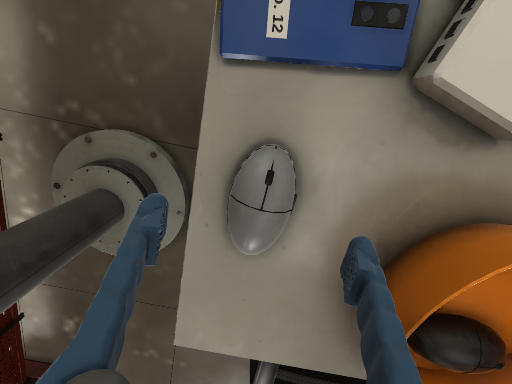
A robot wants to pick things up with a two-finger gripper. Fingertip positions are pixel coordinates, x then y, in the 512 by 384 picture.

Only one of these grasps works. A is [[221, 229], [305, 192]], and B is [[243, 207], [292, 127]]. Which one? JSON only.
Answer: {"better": "A", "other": "finger_hits_object"}

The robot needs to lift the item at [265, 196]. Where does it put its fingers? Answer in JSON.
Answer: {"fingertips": [[218, 195], [304, 206]]}

